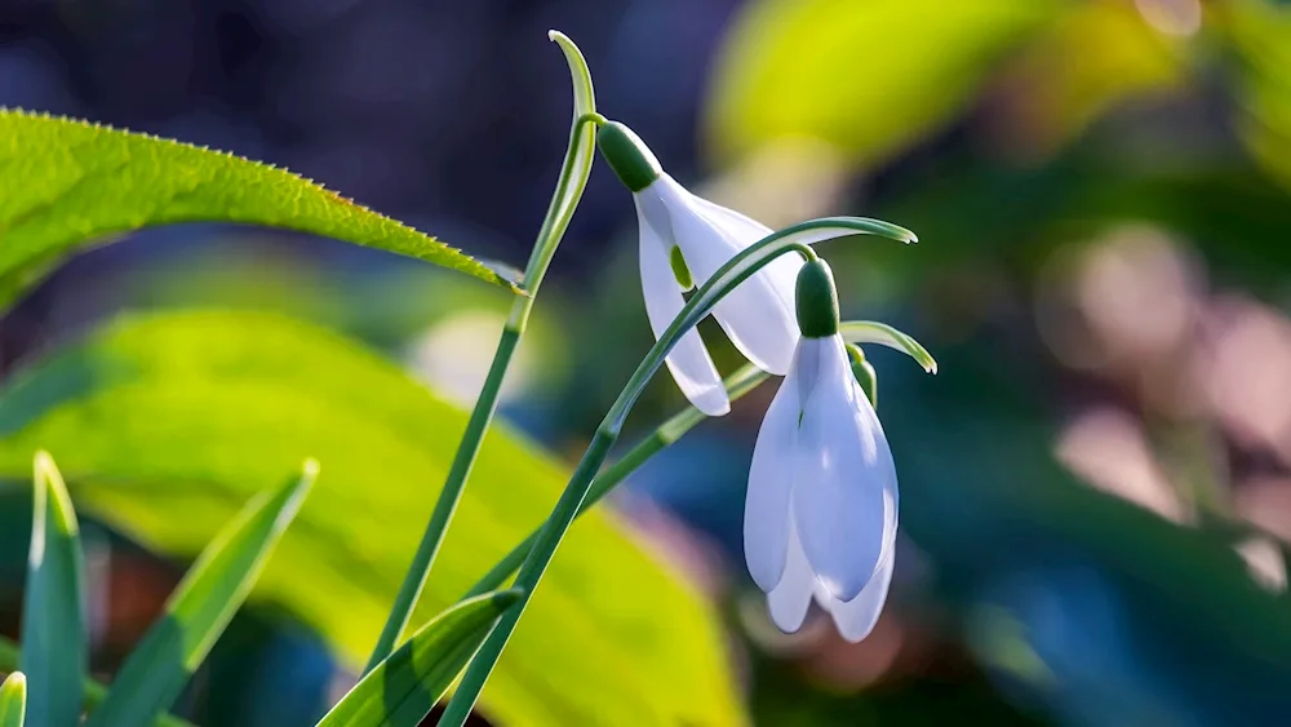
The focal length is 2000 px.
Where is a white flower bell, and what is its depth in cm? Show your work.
Pixel: (821, 482)
Opposite edges: (816, 260), (844, 637)
Size in the image = sqrt((844 - 816)^2 + (637 - 260)^2) = 378 px
Real size: about 3.1 cm
Distance from the camera = focal length * real size / size in the image = 2000 * 3.1 / 378 = 16.4 cm
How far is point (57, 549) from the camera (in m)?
0.20
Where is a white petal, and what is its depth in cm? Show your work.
Pixel: (841, 475)
Opposite edges: (830, 336), (851, 599)
Size in the image = sqrt((851 - 830)^2 + (599 - 336)^2) = 264 px
Real size: about 2.2 cm
Distance from the camera = focal length * real size / size in the image = 2000 * 2.2 / 264 = 16.7 cm
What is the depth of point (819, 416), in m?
0.17
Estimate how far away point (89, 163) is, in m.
0.19
